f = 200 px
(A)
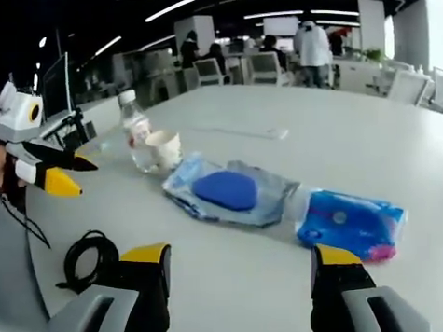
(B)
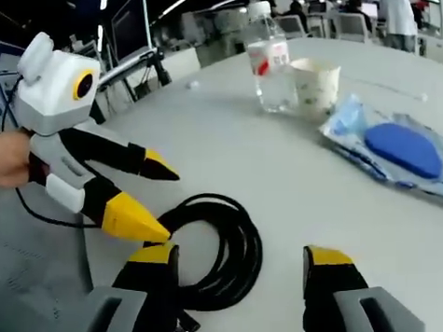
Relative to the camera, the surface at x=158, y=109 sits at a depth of 48 cm.
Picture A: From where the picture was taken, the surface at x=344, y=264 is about 7 cm away.
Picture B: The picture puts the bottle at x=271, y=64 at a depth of 24 cm.
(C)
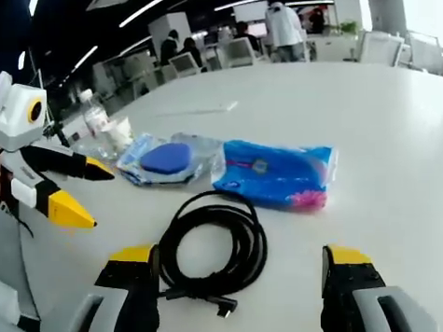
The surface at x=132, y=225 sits 24 cm from the camera.
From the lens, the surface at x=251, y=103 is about 47 cm away.
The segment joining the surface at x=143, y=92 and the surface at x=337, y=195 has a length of 528 cm.
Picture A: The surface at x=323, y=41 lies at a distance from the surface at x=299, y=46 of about 34 cm.
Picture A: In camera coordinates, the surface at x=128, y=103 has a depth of 35 cm.
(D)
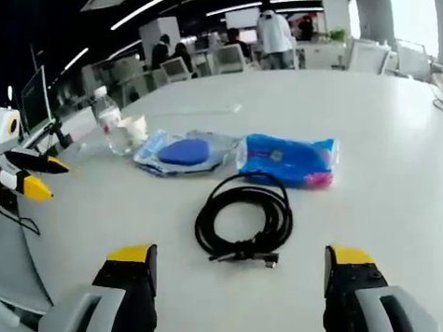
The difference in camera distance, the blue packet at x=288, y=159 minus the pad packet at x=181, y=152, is -9 cm.
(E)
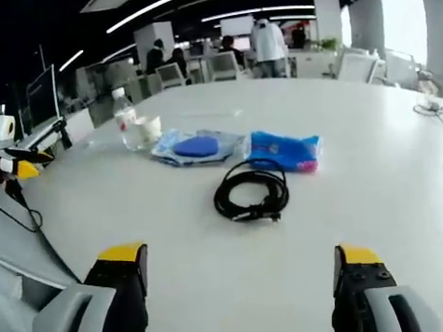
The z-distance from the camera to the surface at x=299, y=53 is 253 cm.
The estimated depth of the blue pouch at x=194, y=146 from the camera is 44 cm.
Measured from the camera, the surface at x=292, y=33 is 423 cm away.
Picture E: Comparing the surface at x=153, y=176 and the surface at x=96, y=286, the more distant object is the surface at x=153, y=176.
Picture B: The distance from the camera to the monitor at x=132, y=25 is 52 cm.
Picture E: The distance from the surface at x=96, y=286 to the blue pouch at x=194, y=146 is 39 cm.
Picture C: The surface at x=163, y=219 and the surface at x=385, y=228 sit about 25 cm from each other.
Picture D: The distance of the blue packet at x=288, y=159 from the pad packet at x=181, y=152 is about 20 cm.
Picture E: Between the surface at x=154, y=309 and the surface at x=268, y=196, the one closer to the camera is the surface at x=154, y=309.
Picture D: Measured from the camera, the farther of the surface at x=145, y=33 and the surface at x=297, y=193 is the surface at x=145, y=33.
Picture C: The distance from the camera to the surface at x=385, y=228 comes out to 14 cm.
